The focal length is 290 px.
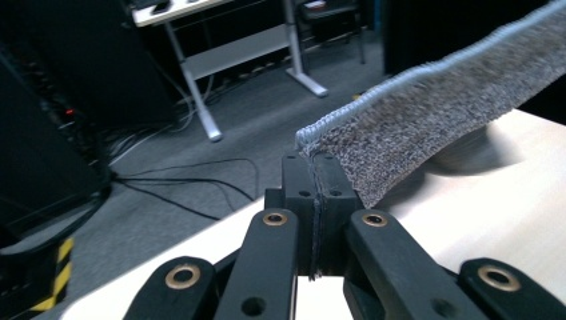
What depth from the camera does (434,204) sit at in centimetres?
40.6

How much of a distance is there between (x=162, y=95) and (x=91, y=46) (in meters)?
0.392

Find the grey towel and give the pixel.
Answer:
[429,127]

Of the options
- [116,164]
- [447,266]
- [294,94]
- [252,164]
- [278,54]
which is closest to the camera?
[447,266]

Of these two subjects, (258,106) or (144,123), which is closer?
(144,123)

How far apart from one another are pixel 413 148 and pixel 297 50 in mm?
1992

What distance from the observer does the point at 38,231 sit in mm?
1420

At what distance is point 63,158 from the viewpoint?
1.309 meters

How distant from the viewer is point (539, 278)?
0.312 metres

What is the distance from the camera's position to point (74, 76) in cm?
155.1

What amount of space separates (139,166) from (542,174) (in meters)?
1.779

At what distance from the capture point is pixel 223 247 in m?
0.420

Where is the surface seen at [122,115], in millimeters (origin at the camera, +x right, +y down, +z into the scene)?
(-971, -272, 1739)

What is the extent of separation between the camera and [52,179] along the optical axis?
1.327 m

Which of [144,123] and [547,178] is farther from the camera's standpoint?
[144,123]

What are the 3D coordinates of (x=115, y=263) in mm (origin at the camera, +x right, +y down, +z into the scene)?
(-705, 434, 1210)

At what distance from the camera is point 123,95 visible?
5.352ft

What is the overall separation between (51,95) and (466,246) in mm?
1986
